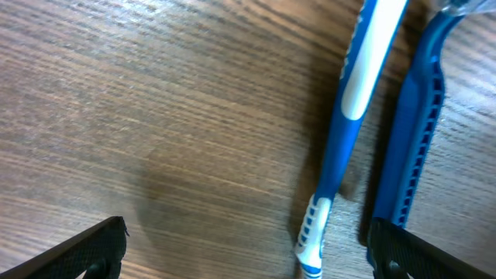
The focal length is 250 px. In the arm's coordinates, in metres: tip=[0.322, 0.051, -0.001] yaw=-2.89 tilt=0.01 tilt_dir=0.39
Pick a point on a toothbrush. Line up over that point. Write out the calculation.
Toothbrush: at (381, 12)
Where the gripper would land: (246, 208)
Error right in the picture ≈ 0.032 m
Error up in the picture ≈ 0.073 m
Picture right, in the arm's axes = (cos(yaw), sin(yaw)) = (cos(-2.89), sin(-2.89)) = (-0.969, -0.249)
Picture up, in the arm's axes = (-sin(yaw), cos(yaw)) = (0.249, -0.969)
Move = error right × picture right + error up × picture up = 0.032 × (-0.969, -0.249) + 0.073 × (0.249, -0.969) = (-0.013, -0.079) m
Target = tip + move = (0.322, 0.051) + (-0.013, -0.079) = (0.309, -0.028) m
Distance to move = √((-0.013)² + (-0.079)²) = 0.080 m
Lined up before the move (within 0.02 m)? 0.080 ≥ 0.02, so no
